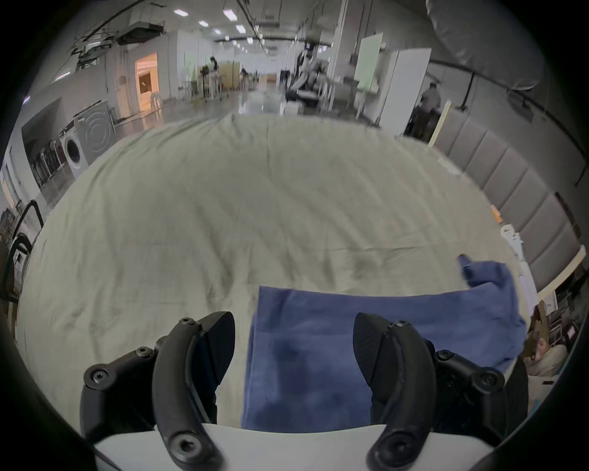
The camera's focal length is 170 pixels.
Question: Given the point at (355, 221) and the point at (190, 295), return the one closer to the camera.
Answer: point at (190, 295)

Question: the depth at the point at (145, 187)? (Unit: centimetres) Leave out the unit.
Answer: 26.6

Question: The point at (377, 262) is it farther from camera than the point at (402, 121)?
Answer: No

